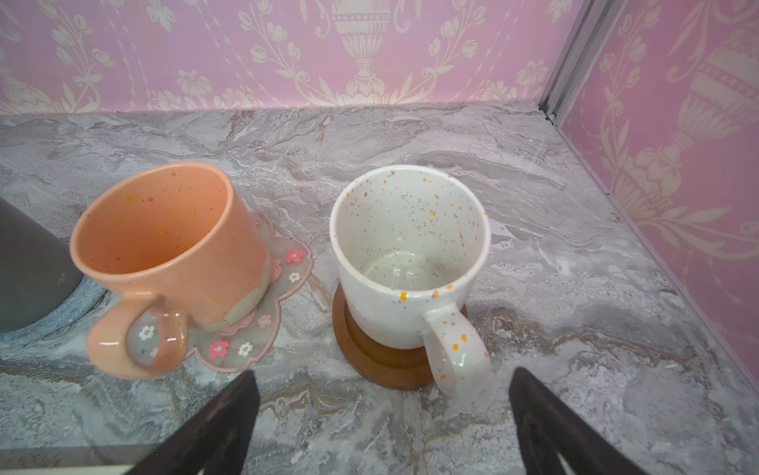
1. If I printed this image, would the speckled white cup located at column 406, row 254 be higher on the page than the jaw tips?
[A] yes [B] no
[A] yes
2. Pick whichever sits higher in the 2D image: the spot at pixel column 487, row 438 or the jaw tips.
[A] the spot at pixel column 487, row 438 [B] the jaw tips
[B] the jaw tips
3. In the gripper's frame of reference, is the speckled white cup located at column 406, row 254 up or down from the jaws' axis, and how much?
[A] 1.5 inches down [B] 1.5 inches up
[A] 1.5 inches down
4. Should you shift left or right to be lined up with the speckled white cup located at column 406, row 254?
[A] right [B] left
[A] right
